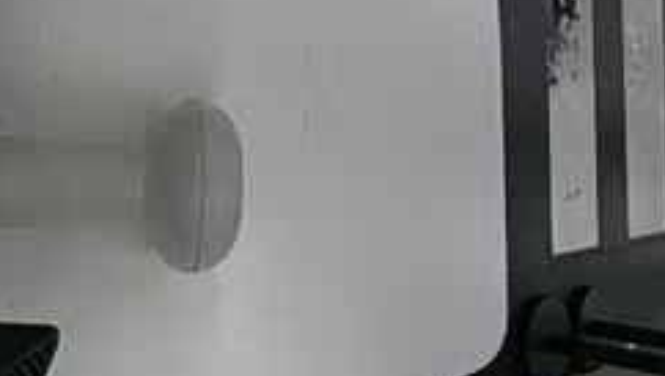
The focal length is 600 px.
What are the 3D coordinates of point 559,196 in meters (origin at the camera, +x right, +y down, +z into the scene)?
(0.824, 0.026, 2.281)

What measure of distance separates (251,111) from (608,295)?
2.633 meters

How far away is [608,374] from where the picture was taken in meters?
2.390

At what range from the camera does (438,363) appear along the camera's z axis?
42.8 centimetres

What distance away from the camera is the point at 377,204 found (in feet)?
1.247

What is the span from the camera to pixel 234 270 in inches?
11.90

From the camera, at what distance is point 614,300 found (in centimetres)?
266.1

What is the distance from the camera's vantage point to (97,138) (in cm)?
24.8

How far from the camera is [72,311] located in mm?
242

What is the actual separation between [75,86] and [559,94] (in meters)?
2.270

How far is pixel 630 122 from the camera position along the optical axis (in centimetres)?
280.4

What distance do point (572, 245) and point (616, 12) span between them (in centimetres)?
109.5

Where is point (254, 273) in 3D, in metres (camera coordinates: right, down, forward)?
(-0.041, 0.044, 0.311)

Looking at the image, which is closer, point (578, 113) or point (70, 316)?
point (70, 316)

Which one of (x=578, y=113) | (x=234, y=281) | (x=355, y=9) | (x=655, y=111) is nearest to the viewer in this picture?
(x=234, y=281)

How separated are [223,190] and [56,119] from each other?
0.276 ft

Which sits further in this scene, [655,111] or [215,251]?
[655,111]

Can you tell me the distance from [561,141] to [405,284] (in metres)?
2.081

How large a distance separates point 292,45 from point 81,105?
0.419 ft

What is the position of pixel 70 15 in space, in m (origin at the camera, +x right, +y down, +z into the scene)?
(-0.110, -0.073, 0.238)

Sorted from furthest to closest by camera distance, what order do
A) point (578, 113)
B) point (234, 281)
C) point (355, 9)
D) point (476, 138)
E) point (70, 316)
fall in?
point (578, 113), point (476, 138), point (355, 9), point (234, 281), point (70, 316)

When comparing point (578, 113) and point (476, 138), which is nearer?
point (476, 138)

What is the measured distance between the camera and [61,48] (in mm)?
235
